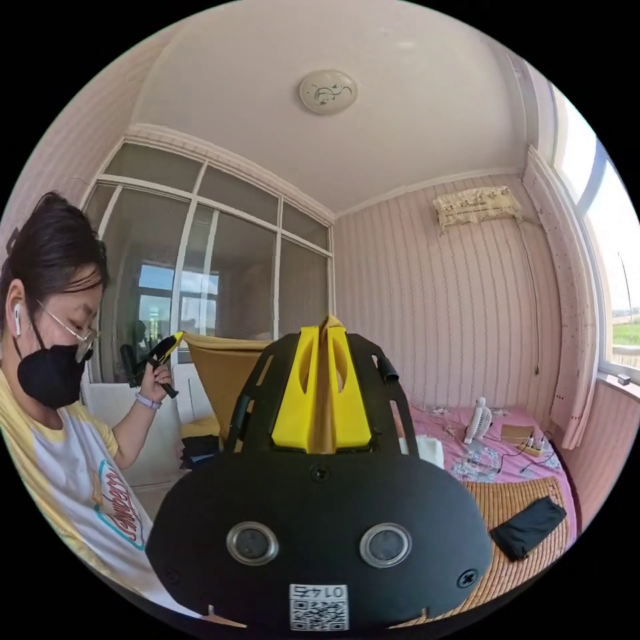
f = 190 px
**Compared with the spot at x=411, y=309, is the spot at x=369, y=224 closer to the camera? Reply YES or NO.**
NO

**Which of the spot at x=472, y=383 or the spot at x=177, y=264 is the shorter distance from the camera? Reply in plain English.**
The spot at x=177, y=264 is the nearer one.

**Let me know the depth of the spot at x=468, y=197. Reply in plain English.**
About 1.29 m.

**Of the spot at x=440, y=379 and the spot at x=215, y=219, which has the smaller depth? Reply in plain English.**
Going with the spot at x=215, y=219.

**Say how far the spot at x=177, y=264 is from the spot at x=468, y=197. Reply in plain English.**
Roughly 2.77 m in a straight line.

